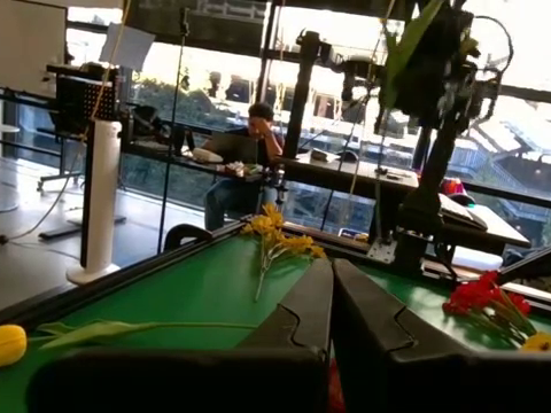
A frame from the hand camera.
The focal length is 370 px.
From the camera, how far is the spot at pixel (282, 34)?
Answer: about 3.29 metres
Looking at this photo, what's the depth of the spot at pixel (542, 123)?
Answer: about 2.90 metres
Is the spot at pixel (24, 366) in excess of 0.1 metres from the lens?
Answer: yes
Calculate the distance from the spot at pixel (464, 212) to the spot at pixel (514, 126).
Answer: about 2.56 metres
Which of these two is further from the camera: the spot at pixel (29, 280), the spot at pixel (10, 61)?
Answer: the spot at pixel (10, 61)
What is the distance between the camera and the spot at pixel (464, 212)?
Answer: about 0.99 metres
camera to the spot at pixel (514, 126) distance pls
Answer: about 2.96 metres
